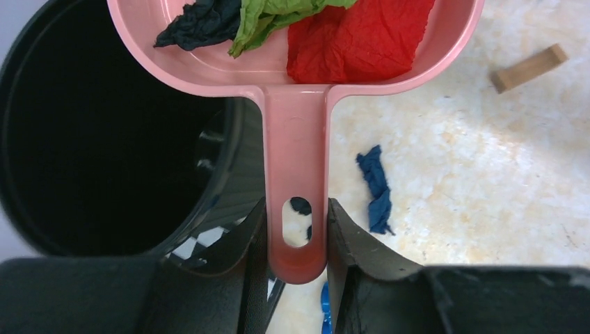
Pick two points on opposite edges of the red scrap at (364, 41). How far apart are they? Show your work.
Actual span ≈ 5.8 cm
Endpoints: (288, 41), (419, 41)
Span in the image = 419 − 288 = 131 px
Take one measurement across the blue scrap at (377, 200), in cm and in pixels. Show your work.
Actual span ≈ 11.6 cm
Endpoints: (368, 151), (384, 233)
Span in the image = √((384 − 368)² + (233 − 151)²) = 84 px
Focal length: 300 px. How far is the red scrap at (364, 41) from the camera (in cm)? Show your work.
Distance from the camera = focal length × actual span / span in the image = 300 × 5.8 / 131 = 13.3 cm
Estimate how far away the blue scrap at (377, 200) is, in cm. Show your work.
Distance from the camera = focal length × actual span / span in the image = 300 × 11.6 / 84 = 41.4 cm
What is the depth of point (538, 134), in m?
0.39
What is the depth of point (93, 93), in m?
0.32
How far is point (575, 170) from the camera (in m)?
0.38
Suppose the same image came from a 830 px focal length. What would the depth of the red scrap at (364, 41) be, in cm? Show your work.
Distance from the camera = focal length × actual span / span in the image = 830 × 5.8 / 131 = 36.7 cm
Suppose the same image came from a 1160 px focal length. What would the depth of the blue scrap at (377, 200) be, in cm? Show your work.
Distance from the camera = focal length × actual span / span in the image = 1160 × 11.6 / 84 = 160.2 cm
